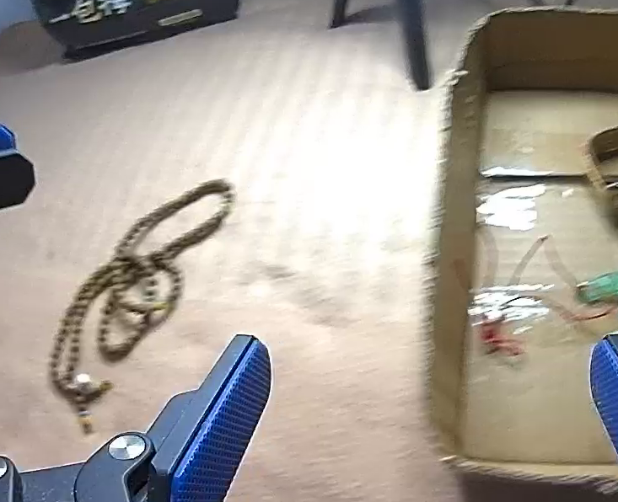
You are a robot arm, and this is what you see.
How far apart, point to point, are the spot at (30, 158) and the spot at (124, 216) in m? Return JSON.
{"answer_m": 0.182}
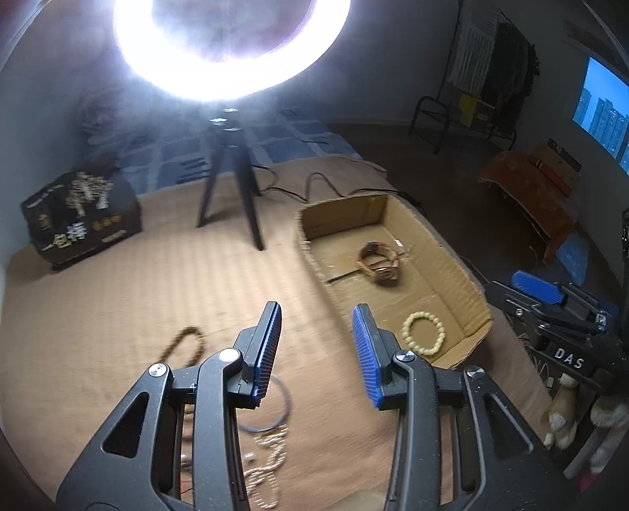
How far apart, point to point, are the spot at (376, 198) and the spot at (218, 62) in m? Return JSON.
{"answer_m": 0.302}
